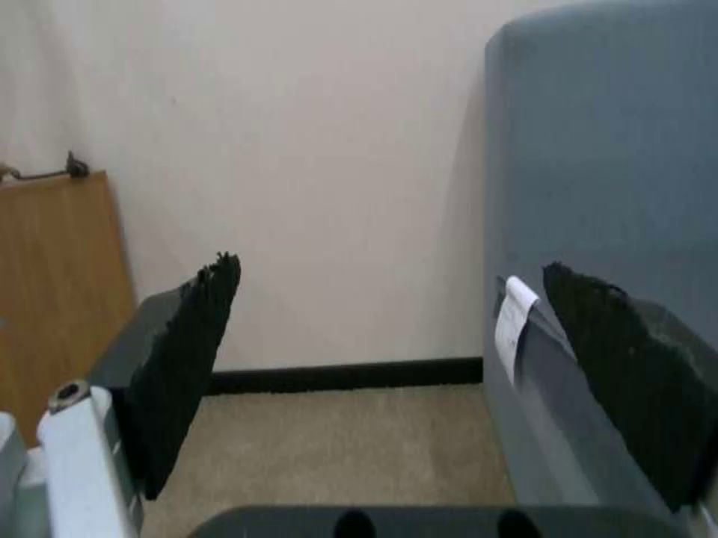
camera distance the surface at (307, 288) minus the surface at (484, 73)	127 millimetres
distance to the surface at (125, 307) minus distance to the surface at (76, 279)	129 millimetres
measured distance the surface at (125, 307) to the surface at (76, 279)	139 millimetres
